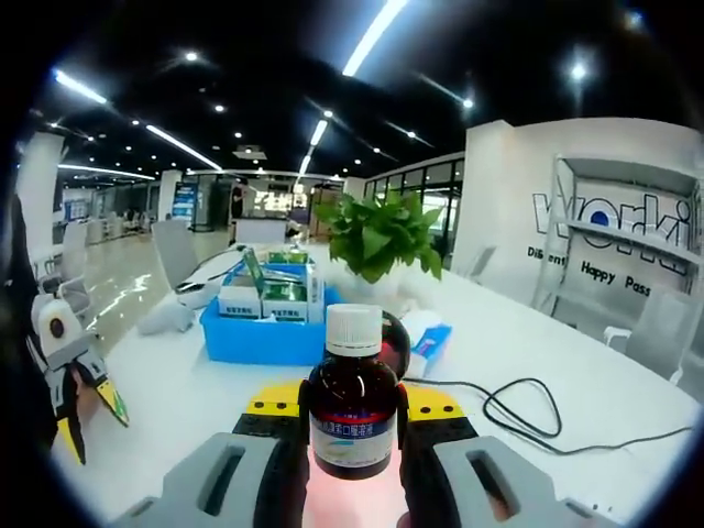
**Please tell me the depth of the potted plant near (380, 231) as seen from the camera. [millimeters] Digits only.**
563

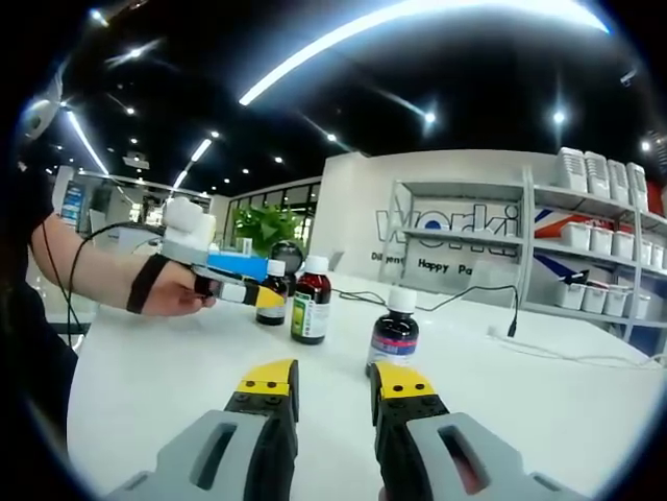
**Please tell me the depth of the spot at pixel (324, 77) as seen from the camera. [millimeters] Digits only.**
1887

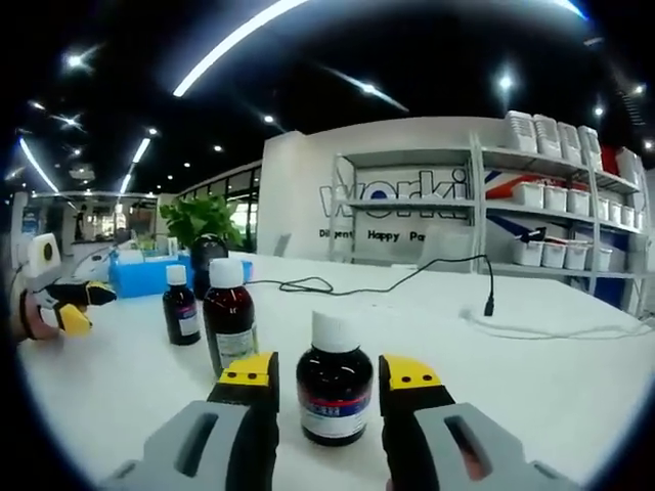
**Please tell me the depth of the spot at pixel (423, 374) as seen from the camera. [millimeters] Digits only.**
77

